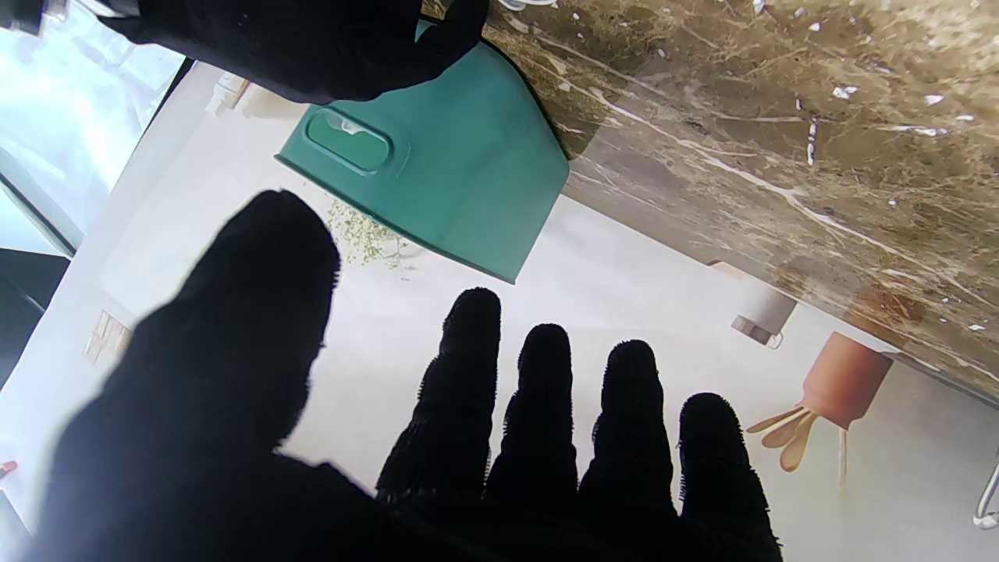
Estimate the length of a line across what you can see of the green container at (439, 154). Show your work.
True span ≈ 14.4 cm
Edges: (389, 227), (497, 52)
Span in the image = √((497 - 389)² + (227 - 52)²) = 206 px
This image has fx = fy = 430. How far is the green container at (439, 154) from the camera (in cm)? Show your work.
Depth = focal length · true span / span in the image = 430 · 14.4 / 206 = 30.1 cm
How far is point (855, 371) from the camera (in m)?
0.512
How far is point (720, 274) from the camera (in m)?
0.581
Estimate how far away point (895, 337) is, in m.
0.409
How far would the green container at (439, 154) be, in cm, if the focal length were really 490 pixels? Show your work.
Depth = focal length · true span / span in the image = 490 · 14.4 / 206 = 34.3 cm
